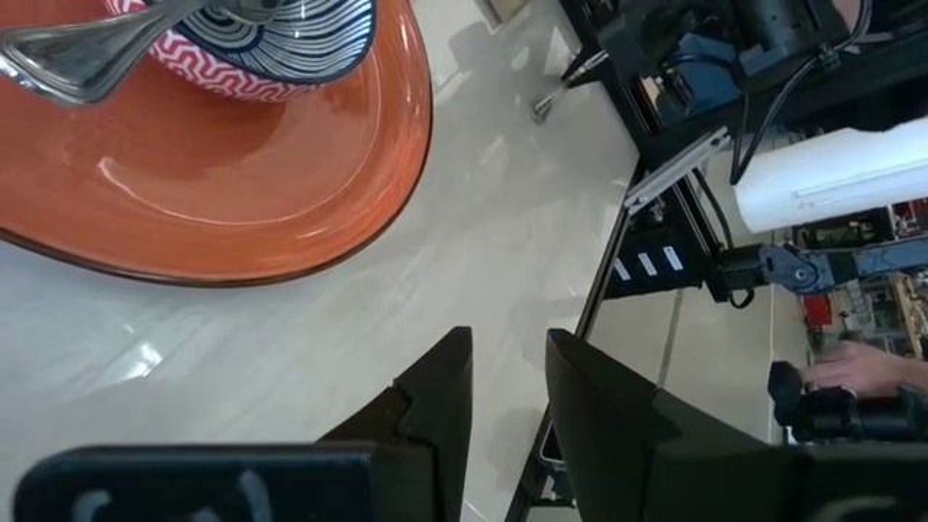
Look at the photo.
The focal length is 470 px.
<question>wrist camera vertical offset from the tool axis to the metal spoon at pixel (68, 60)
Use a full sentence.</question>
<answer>In the tool frame, the metal spoon at pixel (68, 60)'s up/down displacement from the approach line is 0.064 meters up.</answer>
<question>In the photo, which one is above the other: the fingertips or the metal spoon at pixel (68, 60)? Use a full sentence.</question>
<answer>In the photo, the metal spoon at pixel (68, 60) is above the fingertips.</answer>
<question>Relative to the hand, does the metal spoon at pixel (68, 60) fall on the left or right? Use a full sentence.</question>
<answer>Compared with the jaws, the metal spoon at pixel (68, 60) is off to the left.</answer>
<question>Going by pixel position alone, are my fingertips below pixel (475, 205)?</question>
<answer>Yes.</answer>
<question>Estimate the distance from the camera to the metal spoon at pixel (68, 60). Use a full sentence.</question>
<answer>Along the camera's viewing axis, the metal spoon at pixel (68, 60) is 0.118 meters out.</answer>
